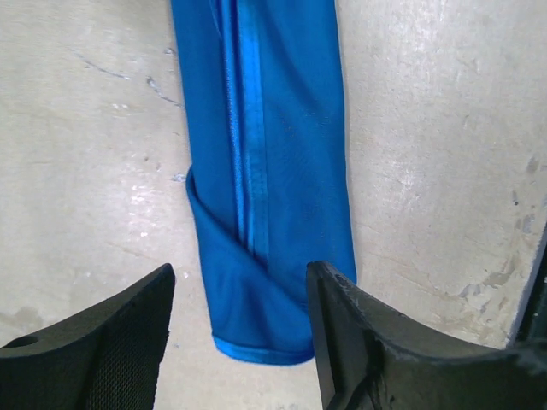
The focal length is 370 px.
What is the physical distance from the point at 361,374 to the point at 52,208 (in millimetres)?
211

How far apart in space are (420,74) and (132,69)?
15.9 centimetres

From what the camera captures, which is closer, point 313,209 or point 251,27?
point 251,27

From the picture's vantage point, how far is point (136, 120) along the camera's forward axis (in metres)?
0.209

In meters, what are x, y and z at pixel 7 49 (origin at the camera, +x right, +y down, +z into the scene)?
(-0.146, -0.085, 0.197)

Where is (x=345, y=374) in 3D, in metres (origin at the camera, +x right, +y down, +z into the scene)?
(0.021, 0.050, 0.107)

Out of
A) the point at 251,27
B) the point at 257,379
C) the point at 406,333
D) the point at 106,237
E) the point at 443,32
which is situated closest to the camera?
the point at 406,333

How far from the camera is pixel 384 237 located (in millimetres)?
230

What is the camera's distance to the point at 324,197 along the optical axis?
206mm

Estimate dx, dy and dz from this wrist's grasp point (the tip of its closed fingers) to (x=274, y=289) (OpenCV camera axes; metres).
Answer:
(0.012, 0.023, 0.066)

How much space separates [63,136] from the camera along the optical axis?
21.1cm

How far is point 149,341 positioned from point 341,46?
0.562ft

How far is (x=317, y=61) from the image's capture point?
0.190 m

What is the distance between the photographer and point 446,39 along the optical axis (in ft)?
0.651

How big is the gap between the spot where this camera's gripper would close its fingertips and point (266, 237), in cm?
6.1

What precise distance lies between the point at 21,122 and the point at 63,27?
0.060m

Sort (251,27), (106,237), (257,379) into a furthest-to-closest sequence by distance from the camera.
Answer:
(257,379)
(106,237)
(251,27)

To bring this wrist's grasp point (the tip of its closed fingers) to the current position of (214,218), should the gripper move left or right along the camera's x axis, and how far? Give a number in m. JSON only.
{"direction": "left", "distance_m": 0.022}

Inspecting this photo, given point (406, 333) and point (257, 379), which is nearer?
point (406, 333)

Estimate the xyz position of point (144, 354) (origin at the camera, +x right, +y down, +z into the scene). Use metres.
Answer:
(-0.039, 0.045, 0.109)

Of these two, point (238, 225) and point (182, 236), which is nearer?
point (238, 225)

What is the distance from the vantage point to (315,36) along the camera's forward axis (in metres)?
0.187

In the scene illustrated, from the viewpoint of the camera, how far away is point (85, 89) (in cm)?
20.4

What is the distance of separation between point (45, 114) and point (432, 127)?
0.729 feet

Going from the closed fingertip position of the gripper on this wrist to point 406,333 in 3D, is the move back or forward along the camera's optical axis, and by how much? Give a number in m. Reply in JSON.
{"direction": "back", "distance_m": 0.065}

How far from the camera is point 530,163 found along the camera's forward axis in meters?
0.217

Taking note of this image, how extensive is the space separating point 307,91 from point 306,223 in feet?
0.234
